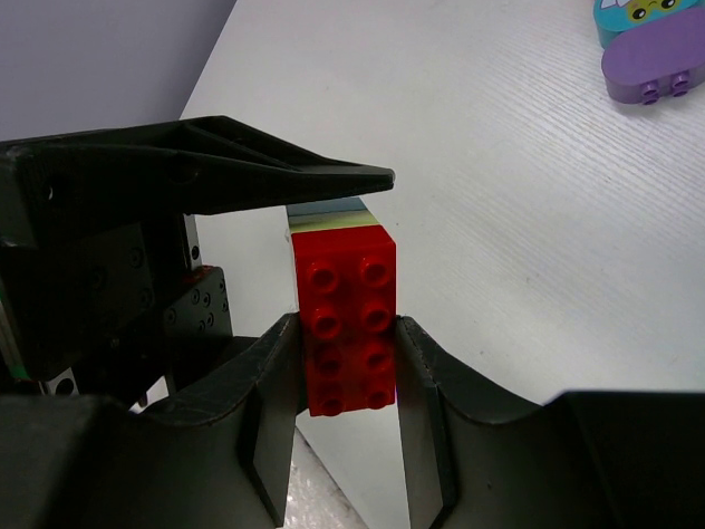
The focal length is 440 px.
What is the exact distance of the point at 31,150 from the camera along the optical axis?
0.309ft

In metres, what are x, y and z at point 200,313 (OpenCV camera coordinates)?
(-0.064, 0.020, 0.184)

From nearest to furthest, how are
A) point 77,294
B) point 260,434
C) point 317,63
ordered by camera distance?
point 260,434 → point 77,294 → point 317,63

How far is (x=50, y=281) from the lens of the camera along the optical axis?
0.370 feet

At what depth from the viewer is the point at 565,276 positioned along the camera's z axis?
12.59 inches

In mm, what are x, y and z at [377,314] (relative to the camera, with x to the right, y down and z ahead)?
(8, 16, 140)

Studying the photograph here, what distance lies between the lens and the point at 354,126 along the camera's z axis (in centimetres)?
43.7

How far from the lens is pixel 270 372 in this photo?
0.308 feet

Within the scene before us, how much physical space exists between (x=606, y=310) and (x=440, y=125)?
200 millimetres

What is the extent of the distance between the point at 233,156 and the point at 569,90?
0.287 m

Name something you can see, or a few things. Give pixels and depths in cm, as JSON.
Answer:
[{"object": "purple brick", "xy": [658, 65], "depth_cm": 27.0}, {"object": "red brick", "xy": [346, 321], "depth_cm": 14.0}]

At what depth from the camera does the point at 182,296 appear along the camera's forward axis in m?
0.171

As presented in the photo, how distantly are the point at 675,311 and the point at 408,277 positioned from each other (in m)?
0.193

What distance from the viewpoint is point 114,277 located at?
13.4 centimetres

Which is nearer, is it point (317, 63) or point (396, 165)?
point (396, 165)

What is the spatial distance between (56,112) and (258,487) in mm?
644

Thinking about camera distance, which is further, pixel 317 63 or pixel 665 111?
pixel 317 63

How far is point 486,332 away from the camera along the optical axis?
0.348 m
